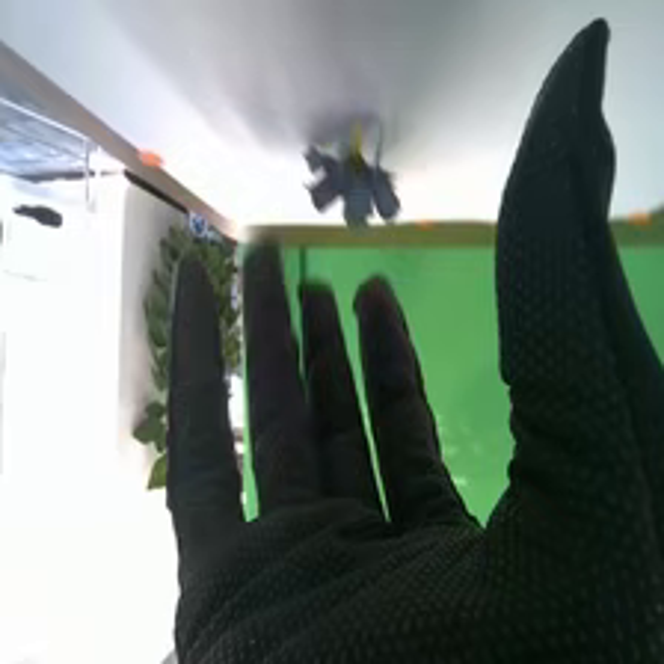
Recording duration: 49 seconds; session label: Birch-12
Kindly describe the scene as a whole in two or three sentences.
A dark hand-shaped form with a dotted texture dominates the foreground, its fingers pointing upward. Behind it are a bright green surface, a leafy plant and a very bright white area on the left. A dark, petalled object with a yellow part appears against a pale grey and white background near the top.
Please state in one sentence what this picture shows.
The picture shows a black, textured five-fingered hand or glove extended in front of a bright scene with a green surface, some foliage and a dark flower-like object.
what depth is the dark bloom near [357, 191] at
0.15m
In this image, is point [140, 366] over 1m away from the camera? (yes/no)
yes
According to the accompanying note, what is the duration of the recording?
49 seconds
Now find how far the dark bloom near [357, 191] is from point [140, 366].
2.94m
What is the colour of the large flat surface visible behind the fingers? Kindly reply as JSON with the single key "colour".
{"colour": "green"}
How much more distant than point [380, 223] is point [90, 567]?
2.24m
